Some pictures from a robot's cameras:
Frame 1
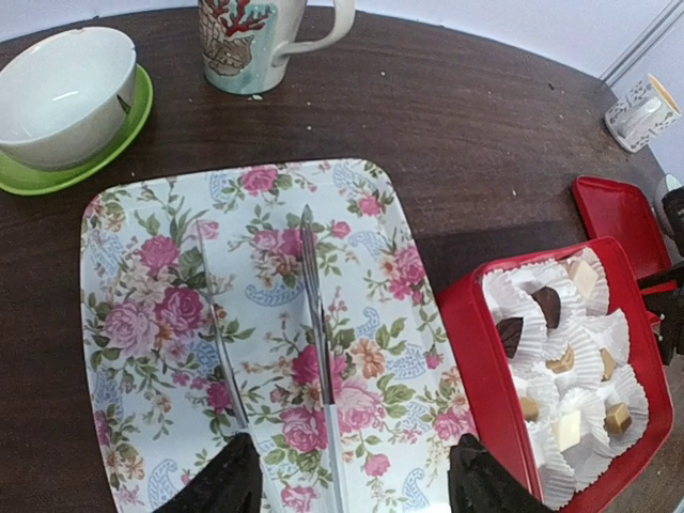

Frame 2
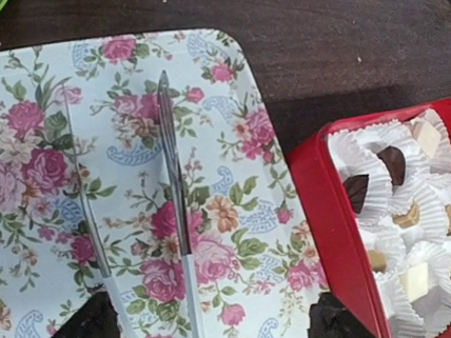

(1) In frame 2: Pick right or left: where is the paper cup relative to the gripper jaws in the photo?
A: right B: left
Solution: A: right
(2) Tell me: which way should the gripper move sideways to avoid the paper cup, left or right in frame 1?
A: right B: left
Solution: B: left
